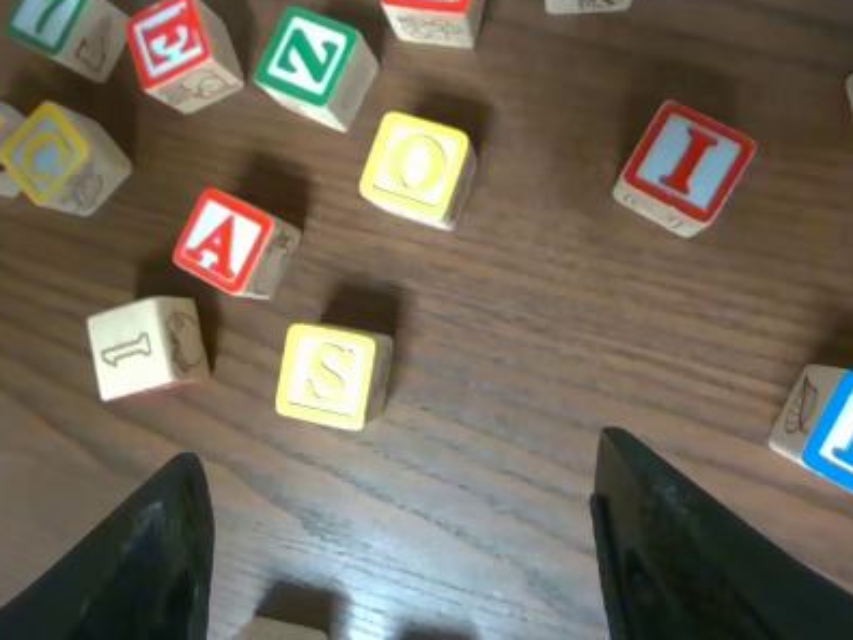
Query: If the yellow-faced cube @ (421, 164) should be pushed away from the block @ (688, 162), do the fingers go on its right or left side in the camera image?
Result: right
Query: If the block @ (688, 162) and the yellow-faced cube @ (421, 164) are sorted by x with reverse=True, which ends up last, the block @ (688, 162) or the yellow-faced cube @ (421, 164)?
Result: the yellow-faced cube
